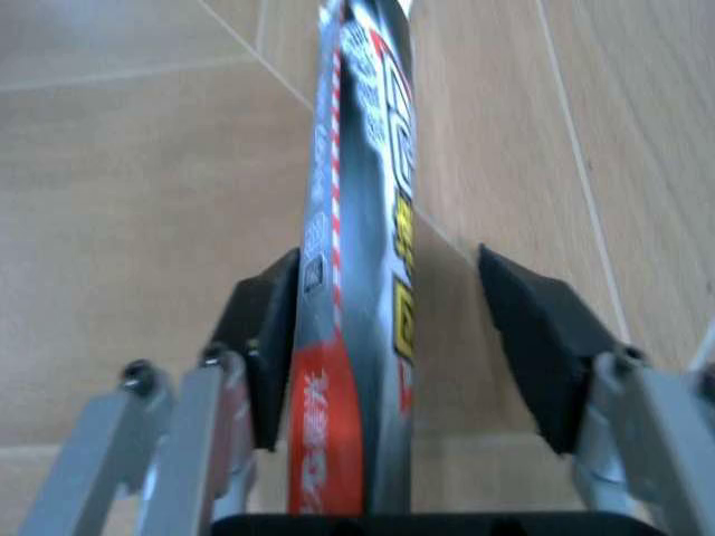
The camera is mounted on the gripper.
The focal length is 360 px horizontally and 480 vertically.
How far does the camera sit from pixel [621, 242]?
13.7 cm
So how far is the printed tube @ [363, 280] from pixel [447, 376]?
5.1 cm
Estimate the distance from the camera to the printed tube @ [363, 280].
9.8 cm
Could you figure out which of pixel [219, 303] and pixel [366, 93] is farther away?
Pixel [219, 303]
